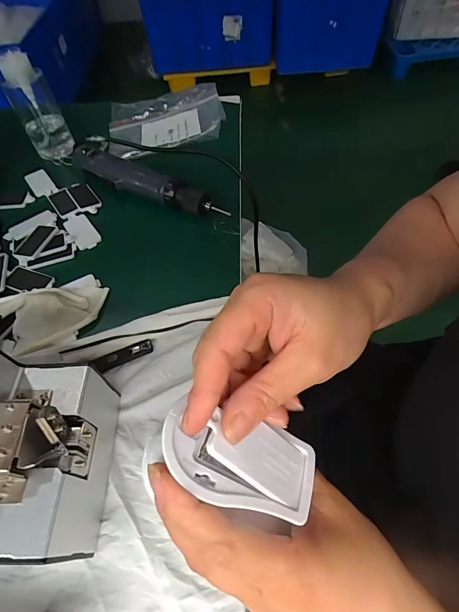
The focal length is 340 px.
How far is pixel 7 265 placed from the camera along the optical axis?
0.43m

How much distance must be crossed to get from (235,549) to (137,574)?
0.15 metres

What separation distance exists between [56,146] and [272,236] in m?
0.52

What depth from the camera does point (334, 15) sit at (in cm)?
183.2

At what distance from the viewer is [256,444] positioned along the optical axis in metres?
0.19

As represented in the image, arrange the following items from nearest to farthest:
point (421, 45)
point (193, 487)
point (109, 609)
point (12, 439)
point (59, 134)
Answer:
point (193, 487) → point (12, 439) → point (109, 609) → point (59, 134) → point (421, 45)

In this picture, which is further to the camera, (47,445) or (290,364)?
(47,445)

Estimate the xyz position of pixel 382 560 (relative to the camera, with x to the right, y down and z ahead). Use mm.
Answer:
(82, 136, 183)

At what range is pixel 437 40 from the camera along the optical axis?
6.593 feet

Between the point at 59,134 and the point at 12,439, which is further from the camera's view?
the point at 59,134

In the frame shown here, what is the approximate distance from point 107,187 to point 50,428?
0.36 metres

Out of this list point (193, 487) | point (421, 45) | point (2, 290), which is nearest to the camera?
point (193, 487)

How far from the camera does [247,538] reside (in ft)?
0.54

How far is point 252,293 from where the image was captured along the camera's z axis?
0.18 m

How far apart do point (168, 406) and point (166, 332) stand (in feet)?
0.26

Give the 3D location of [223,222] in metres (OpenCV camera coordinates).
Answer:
(-0.009, -0.111, 0.455)

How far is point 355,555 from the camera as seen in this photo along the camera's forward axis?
17.8 cm

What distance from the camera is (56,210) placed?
0.48 m

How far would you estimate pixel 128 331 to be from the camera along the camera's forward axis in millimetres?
361

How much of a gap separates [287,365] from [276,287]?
0.04 m

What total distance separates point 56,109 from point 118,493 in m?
0.57

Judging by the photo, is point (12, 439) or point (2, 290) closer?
point (12, 439)

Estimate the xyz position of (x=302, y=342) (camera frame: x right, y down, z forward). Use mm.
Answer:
(38, 19, 178)
